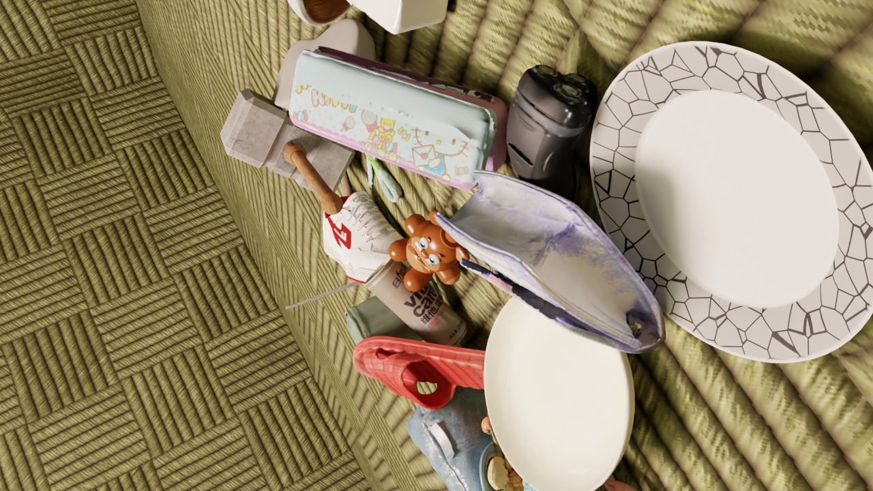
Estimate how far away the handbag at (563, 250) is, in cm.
46.2
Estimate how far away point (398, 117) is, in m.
0.53
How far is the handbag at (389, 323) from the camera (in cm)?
86.8
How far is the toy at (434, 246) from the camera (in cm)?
71.3
